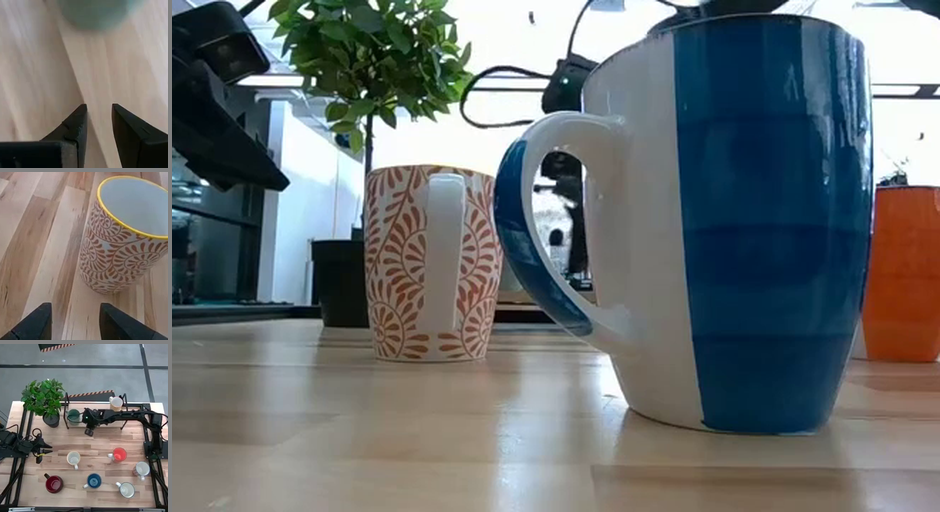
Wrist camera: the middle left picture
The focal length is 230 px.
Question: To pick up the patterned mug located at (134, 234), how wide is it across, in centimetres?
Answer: About 7.8cm across.

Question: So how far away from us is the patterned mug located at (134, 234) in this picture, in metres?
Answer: About 0.179m from the camera.

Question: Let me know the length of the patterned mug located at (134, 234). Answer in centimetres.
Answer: I make the patterned mug located at (134, 234) about 11.9cm.

